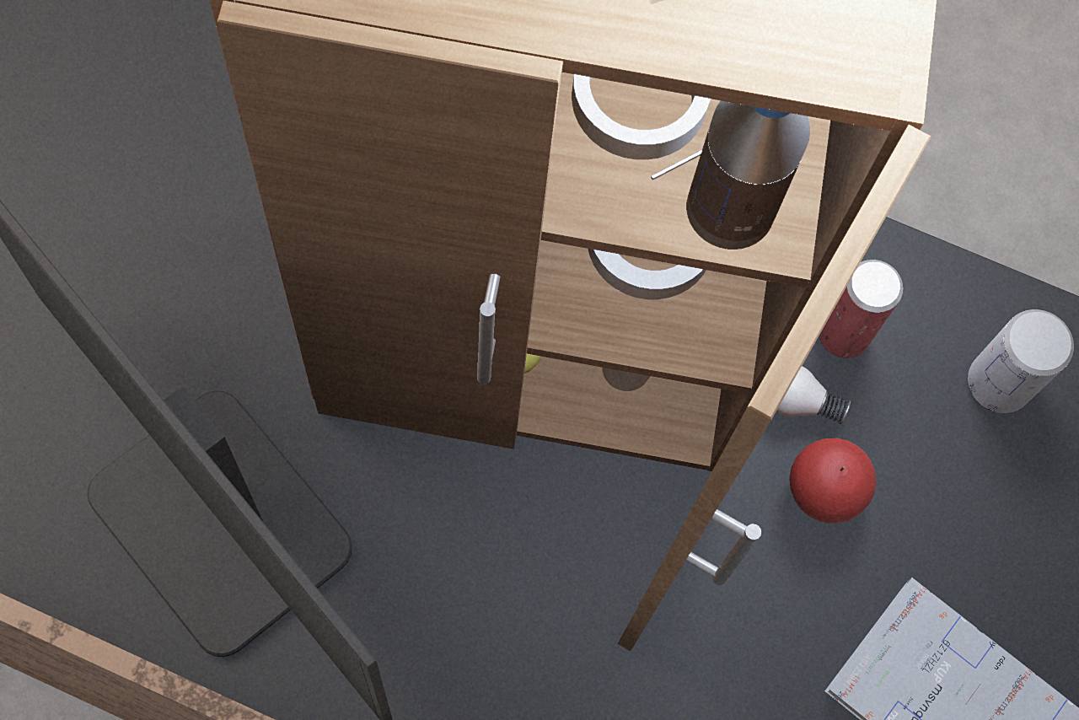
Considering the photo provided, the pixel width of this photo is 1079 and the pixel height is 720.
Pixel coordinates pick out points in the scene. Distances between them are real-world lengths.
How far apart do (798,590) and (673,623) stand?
125mm

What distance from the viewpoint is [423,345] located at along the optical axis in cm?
134.0

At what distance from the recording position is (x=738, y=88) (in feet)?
2.968

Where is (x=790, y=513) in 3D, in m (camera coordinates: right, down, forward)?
(0.243, 0.148, 1.567)

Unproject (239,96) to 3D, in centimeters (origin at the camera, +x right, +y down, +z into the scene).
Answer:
(-18.2, -16.0, 98.3)

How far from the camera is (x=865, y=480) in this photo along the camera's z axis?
1510 millimetres

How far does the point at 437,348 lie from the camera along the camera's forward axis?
4.402ft

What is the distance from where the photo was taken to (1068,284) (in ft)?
8.198

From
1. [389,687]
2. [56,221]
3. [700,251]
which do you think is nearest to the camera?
[700,251]

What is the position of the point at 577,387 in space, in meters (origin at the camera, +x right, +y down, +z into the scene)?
(0.037, 0.027, 1.584)

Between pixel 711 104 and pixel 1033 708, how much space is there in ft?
2.266

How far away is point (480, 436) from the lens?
1.551 m

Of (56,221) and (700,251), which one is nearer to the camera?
(700,251)

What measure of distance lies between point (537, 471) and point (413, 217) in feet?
1.689

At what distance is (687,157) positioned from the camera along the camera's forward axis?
115.1 cm

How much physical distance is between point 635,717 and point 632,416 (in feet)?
0.942

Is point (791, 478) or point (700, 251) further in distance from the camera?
point (791, 478)

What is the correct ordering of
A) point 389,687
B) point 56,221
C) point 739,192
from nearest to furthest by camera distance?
point 739,192, point 389,687, point 56,221

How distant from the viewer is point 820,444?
1527 mm

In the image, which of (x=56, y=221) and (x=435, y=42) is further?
(x=56, y=221)

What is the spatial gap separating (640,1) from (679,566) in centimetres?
43.7

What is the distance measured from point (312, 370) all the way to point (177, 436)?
301mm

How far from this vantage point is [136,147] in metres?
1.664
